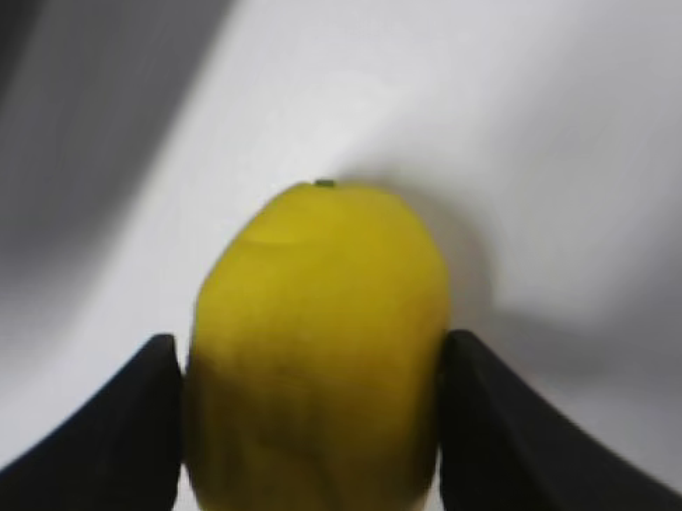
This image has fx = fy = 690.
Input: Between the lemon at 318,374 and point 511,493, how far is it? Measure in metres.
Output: Close to 0.029 metres.
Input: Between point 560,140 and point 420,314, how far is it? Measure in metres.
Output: Close to 0.044 metres.
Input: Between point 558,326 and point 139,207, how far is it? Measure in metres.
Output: Close to 0.094 metres.
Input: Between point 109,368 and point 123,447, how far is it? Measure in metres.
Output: Close to 0.088 metres.
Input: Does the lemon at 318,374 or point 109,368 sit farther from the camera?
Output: That would be point 109,368.
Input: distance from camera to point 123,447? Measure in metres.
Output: I'd say 0.084 metres.
